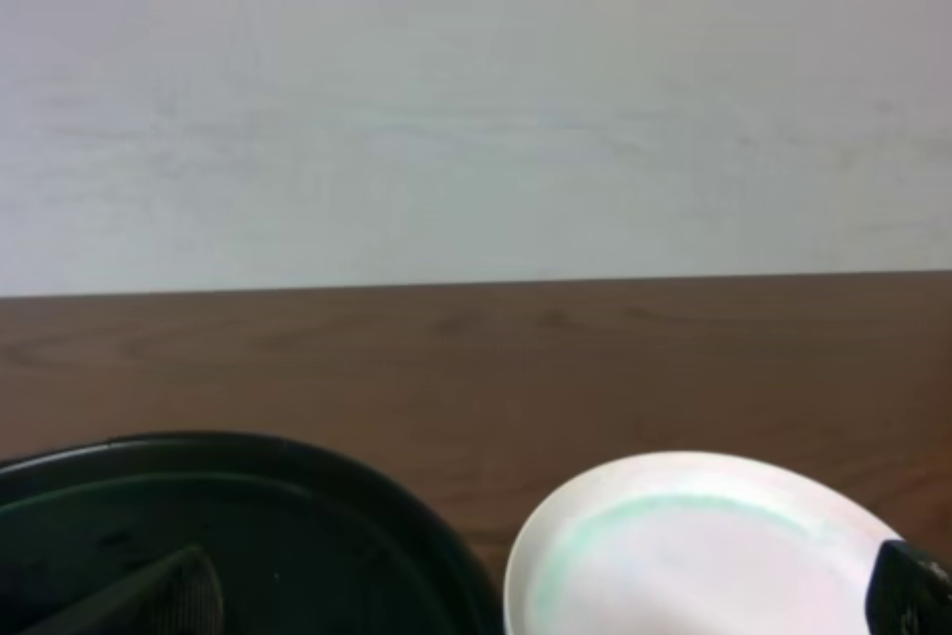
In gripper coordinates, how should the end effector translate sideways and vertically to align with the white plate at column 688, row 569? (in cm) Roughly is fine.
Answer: Right by 7 centimetres and down by 15 centimetres.
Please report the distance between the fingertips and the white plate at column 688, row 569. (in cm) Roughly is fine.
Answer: 25 centimetres.
